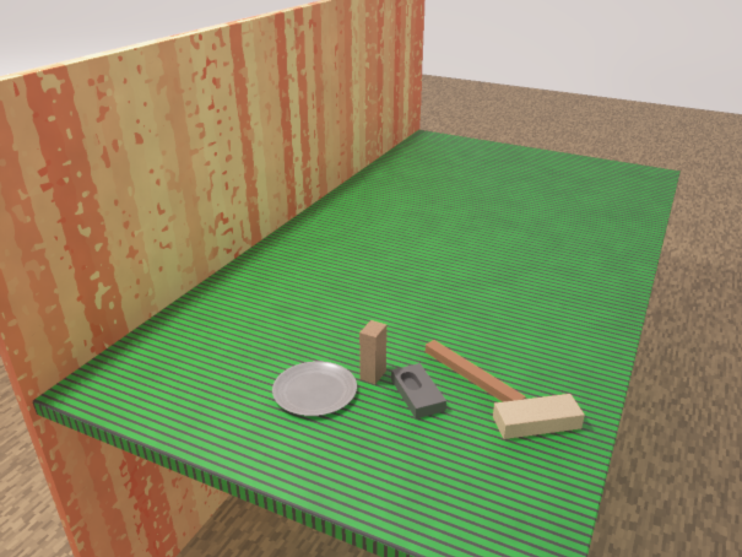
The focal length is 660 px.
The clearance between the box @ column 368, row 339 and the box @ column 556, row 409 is 196 mm.
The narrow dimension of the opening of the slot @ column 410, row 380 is 26 mm.
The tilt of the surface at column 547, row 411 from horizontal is 0 deg.
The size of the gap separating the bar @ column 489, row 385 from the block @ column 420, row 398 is 48 mm.
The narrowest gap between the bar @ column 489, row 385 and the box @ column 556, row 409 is 7 mm.
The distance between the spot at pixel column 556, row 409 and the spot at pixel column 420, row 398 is 206 mm.
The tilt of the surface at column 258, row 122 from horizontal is 90 deg.
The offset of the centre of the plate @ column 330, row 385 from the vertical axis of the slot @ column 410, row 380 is 153 mm.
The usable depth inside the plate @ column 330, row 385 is 8 mm.
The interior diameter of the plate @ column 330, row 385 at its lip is 128 mm.
